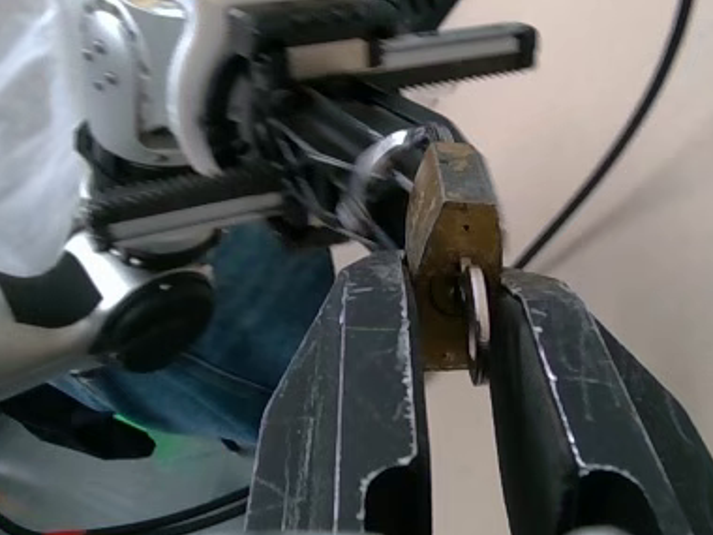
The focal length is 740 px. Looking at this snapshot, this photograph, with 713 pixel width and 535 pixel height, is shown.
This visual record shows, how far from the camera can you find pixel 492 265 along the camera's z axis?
93 millimetres

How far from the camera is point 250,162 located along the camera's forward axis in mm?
179

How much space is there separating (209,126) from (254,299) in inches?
18.59

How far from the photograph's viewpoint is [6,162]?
23.00 inches

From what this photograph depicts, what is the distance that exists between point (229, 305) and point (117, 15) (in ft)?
1.350

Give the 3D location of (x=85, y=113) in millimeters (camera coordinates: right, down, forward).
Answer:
(-108, -62, 297)

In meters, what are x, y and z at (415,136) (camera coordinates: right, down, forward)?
(0.012, -0.026, 0.146)

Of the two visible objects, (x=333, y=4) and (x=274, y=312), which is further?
(x=274, y=312)

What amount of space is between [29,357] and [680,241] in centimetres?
27.3

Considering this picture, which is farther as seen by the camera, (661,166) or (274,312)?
(274,312)

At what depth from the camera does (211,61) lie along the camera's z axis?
0.602 ft

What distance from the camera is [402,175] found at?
5.58 inches

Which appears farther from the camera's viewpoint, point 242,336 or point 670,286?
point 242,336

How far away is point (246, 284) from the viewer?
652 mm

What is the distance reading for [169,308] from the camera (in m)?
0.359

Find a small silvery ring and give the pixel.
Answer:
(473, 305)

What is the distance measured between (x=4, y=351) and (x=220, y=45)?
200 millimetres

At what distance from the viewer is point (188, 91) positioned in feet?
0.609
